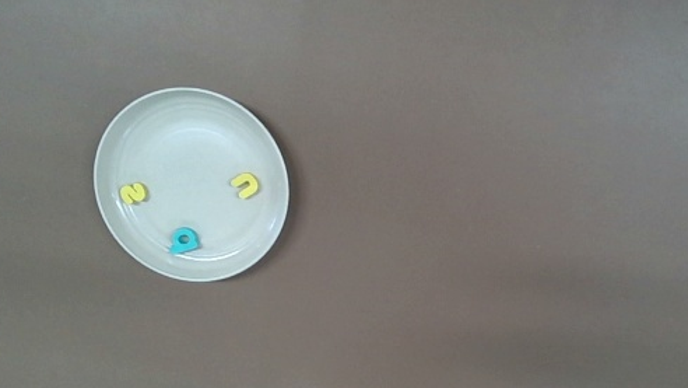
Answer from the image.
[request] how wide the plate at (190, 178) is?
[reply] 19.8 cm
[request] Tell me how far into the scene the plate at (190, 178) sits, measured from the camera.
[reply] 56.7 cm
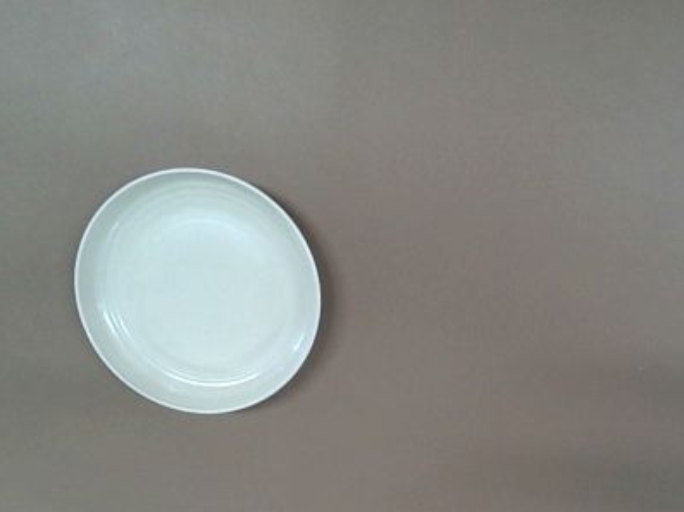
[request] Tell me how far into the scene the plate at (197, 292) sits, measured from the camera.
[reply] 55.2 cm
